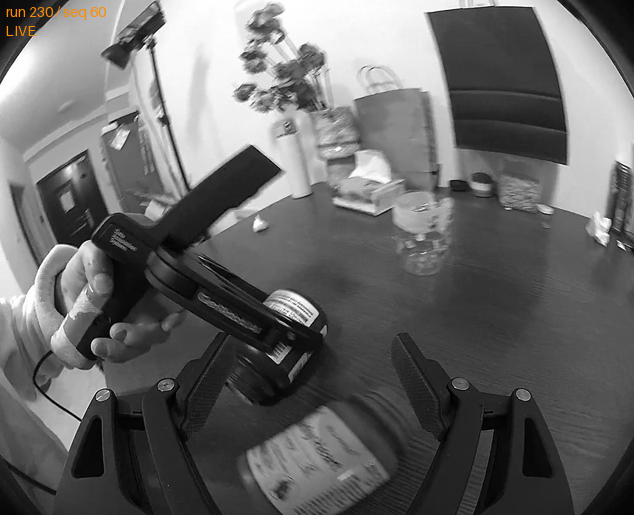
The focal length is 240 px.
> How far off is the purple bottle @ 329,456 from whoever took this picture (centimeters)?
9.1
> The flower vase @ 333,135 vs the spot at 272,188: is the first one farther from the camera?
no
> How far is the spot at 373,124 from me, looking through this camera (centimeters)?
54.2
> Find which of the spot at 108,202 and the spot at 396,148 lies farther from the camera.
spot at 108,202
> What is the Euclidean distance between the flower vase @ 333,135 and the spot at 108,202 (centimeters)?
267.7
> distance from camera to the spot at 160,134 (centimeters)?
162.1
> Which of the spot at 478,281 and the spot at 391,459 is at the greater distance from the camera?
spot at 478,281
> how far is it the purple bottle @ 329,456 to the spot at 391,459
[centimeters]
3.3
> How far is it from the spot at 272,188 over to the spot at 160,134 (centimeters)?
156.5
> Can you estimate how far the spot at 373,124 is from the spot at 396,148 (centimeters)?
9.4
